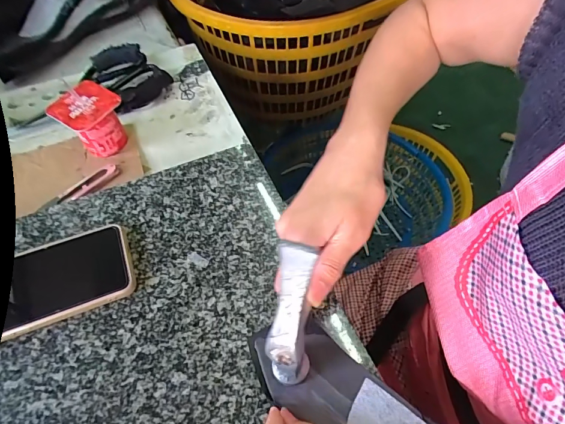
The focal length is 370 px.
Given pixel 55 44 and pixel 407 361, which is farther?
pixel 55 44

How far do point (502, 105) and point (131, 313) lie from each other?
1614 mm

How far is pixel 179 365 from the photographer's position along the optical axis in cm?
30.4

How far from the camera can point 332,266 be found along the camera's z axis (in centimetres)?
26.4

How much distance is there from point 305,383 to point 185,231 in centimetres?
18.4

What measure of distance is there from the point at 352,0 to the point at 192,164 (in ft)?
1.33

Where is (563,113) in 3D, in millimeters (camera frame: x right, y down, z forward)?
(174, -61, 228)

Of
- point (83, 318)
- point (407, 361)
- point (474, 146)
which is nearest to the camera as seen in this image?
point (83, 318)

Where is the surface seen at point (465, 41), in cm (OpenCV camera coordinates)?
(15.5, -14.5, 31.3)

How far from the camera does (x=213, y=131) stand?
0.48 meters

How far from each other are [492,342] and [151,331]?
0.28 metres

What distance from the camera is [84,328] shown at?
320mm

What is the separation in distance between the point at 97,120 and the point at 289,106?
0.47m

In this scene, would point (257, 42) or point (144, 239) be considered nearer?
point (144, 239)

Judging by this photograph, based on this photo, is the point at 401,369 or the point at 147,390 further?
the point at 401,369

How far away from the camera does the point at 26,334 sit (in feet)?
1.03

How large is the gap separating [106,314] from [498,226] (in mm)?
326

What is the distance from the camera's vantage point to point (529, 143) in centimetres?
25.6

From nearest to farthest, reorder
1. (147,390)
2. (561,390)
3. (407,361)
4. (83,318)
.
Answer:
(561,390) → (147,390) → (83,318) → (407,361)

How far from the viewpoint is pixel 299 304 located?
0.22 m

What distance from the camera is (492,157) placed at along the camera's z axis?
153.7 cm

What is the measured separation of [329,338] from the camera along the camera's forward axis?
314mm

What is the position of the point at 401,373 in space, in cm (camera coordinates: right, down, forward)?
(13.8, 18.7, 42.7)
